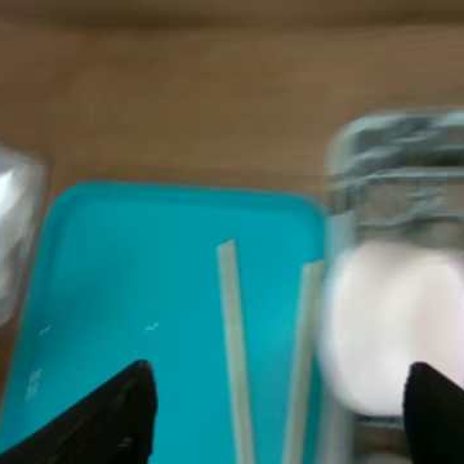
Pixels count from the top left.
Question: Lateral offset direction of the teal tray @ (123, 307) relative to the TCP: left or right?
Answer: Left.

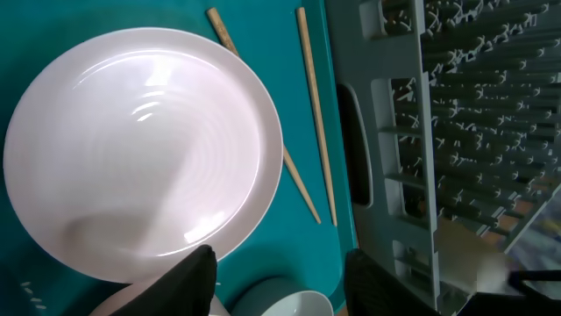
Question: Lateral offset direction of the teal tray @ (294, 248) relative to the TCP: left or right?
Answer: Right.

